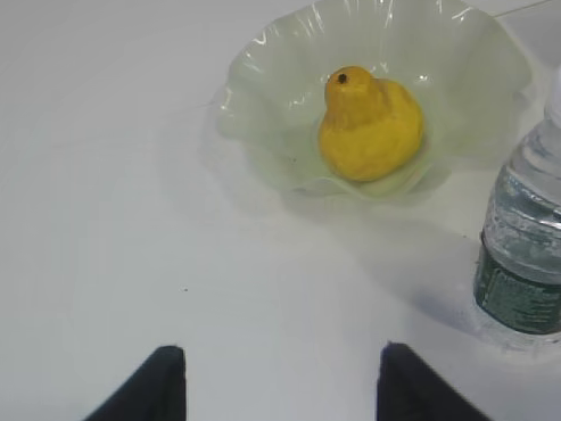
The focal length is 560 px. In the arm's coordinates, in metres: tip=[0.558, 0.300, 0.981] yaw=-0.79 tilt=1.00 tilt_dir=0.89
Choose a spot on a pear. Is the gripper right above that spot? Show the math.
Pear: pixel (369, 122)
Spot straight below the gripper: below the picture
Offset right in the picture ~ 0.038 m
Offset up in the picture ~ 0.236 m
Picture right, in the arm's axes = (cos(yaw), sin(yaw)) = (cos(-0.79), sin(-0.79)) = (0.704, -0.710)
Picture up, in the arm's axes = (-sin(yaw), cos(yaw)) = (0.710, 0.704)
Move = offset right * picture right + offset up * picture up = 0.038 * (0.704, -0.710) + 0.236 * (0.710, 0.704) = (0.194, 0.139) m
Goal = tip + move = (0.558, 0.300) + (0.194, 0.139) = (0.752, 0.439) m
Length of the move = sqrt(0.194**2 + 0.139**2) = 0.239 m
Lined up (within 0.02 m)? 0.239 >= 0.02, so no
